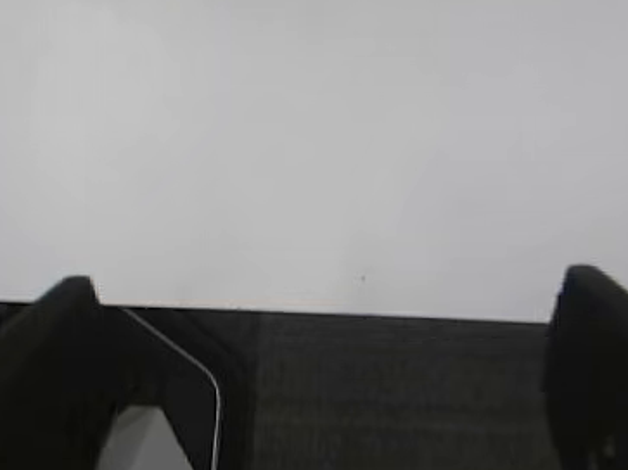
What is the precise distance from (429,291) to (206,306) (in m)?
0.079

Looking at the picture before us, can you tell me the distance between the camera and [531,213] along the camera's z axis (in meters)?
0.302

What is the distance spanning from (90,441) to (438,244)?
0.663 ft

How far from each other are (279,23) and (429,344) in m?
0.702

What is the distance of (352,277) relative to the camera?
0.994ft

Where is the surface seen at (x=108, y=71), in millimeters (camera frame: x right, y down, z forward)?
(-74, -59, 305)

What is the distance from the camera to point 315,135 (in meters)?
0.303

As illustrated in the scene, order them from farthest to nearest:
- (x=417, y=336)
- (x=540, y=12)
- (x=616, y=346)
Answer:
(x=417, y=336), (x=540, y=12), (x=616, y=346)

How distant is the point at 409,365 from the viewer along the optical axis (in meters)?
0.963

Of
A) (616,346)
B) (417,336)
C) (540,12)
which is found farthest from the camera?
(417,336)

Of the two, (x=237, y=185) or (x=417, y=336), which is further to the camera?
(x=417, y=336)

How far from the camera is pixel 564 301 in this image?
4.49 inches

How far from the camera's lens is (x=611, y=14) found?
300 millimetres

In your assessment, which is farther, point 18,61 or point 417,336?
point 417,336

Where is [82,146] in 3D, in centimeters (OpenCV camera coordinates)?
(-8.3, -3.2, 30.5)

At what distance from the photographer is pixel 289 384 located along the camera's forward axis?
38.06 inches

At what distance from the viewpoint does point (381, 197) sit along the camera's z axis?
11.92 inches

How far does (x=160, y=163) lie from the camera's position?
304 millimetres

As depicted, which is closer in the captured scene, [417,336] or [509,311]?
[509,311]

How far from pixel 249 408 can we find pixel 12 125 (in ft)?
2.317

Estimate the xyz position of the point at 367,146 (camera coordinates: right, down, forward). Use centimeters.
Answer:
(1.9, -3.2, 30.3)

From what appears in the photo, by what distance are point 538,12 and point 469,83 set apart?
0.119 feet

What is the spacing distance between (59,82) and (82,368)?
0.216 metres
